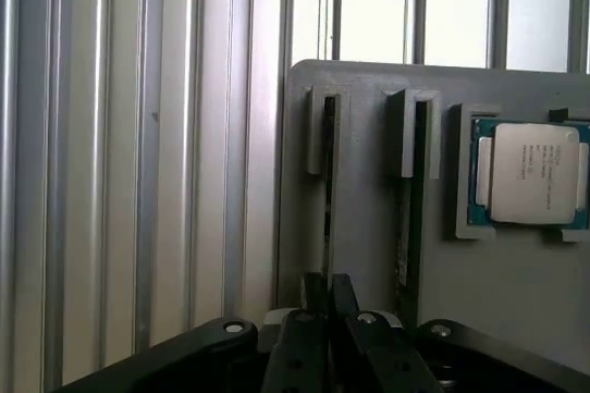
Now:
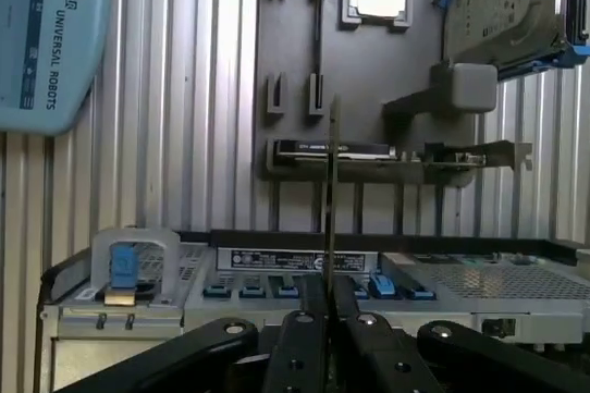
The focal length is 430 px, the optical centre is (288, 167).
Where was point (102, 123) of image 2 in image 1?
out of view
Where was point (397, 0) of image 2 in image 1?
[573, 189]
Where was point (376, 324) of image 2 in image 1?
on the gripper
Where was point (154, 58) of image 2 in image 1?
[71, 305]
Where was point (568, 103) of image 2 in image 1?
out of view
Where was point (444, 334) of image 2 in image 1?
on the gripper
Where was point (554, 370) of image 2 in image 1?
on the gripper
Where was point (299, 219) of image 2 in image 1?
out of view
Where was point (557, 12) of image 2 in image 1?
out of view
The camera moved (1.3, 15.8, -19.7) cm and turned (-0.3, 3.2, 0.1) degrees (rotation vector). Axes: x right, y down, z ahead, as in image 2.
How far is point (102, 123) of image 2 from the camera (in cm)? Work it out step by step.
In image 1: out of view, so can't triangulate
Estimated depth ~ 37.7 cm
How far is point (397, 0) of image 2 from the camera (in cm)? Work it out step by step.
In image 1: (573, 189)
Lens distortion: small
Corrected for the turn = (573, 189) rotated by (0.3, -3.2, -0.1) degrees = (540, 186)
Shift in y = 186 - 0 = 186 px
Pixels from centre = 186 - 167 = 19 px
Depth = (focal length * move down - pixels from centre * move ahead) / shift = (430 * 15.8 - 19 * (-19.7)) / 186 = (6794 - (-374.3)) / 186 = 7168.3 / 186 = 38.5 cm
